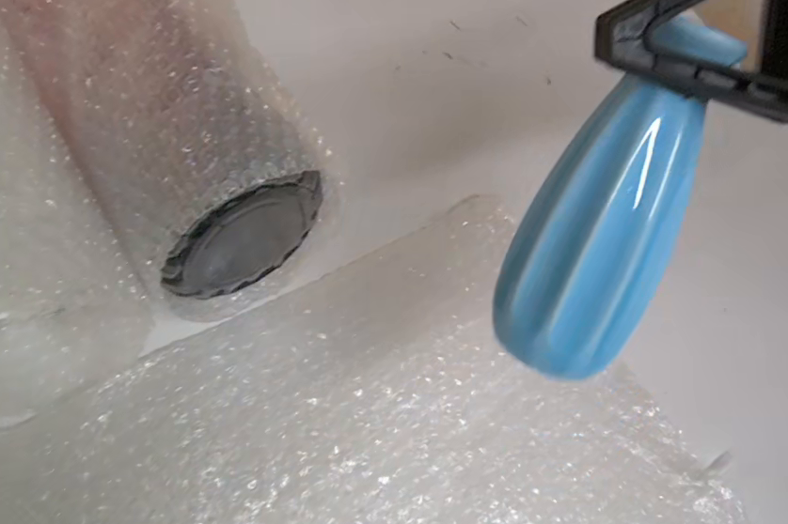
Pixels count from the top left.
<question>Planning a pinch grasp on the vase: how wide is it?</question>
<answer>55 mm</answer>
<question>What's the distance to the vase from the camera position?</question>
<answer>233 mm</answer>
